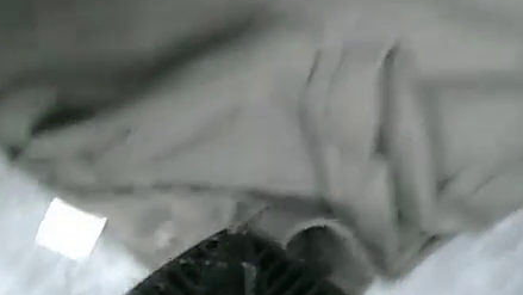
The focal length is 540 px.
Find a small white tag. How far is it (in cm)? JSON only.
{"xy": [69, 229], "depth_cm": 17.8}
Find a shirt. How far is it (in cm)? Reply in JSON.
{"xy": [298, 124], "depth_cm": 15.6}
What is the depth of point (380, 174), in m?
0.158
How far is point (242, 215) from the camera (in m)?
0.166
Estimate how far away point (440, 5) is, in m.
0.142
